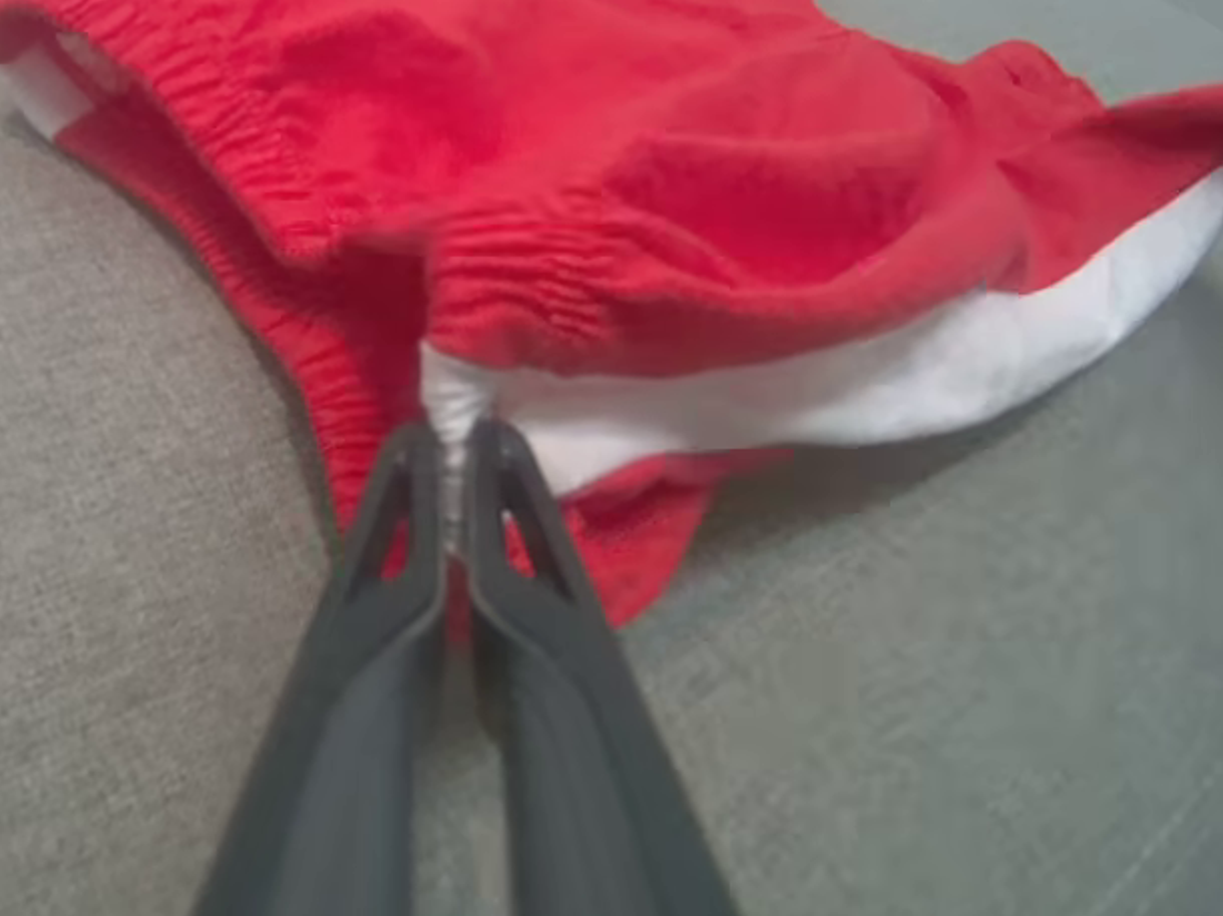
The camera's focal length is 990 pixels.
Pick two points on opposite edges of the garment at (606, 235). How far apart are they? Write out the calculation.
Physical size ≈ 23.5 cm
Edge pixels: (13, 71), (1079, 367)
Size in pixels = √((1079 − 13)² + (367 − 71)²) = 1106 px
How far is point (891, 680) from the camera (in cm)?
17.5
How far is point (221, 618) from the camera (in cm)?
14.8
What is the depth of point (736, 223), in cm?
17.5
